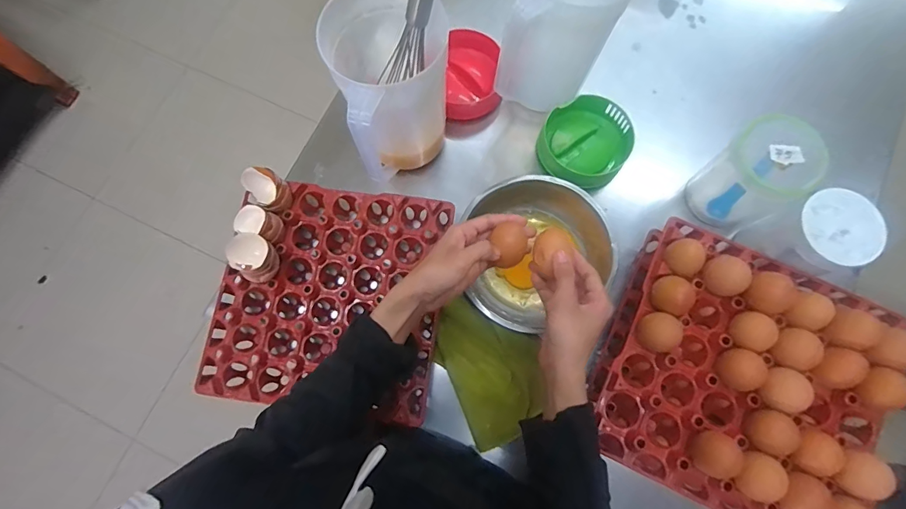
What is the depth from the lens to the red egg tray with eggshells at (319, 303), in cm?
57.5
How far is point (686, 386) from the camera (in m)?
0.450
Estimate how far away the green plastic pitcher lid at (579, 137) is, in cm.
63.5
